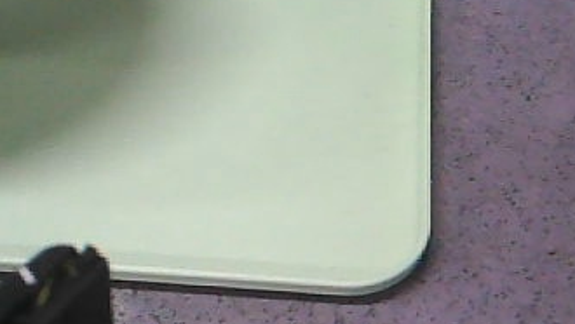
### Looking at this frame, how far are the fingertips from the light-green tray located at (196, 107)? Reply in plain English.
Straight-line range from the fingertips to the light-green tray located at (196, 107): 32.6 cm.

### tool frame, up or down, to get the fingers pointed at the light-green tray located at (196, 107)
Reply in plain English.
In the tool frame, the vertical direction toward the light-green tray located at (196, 107) is down.

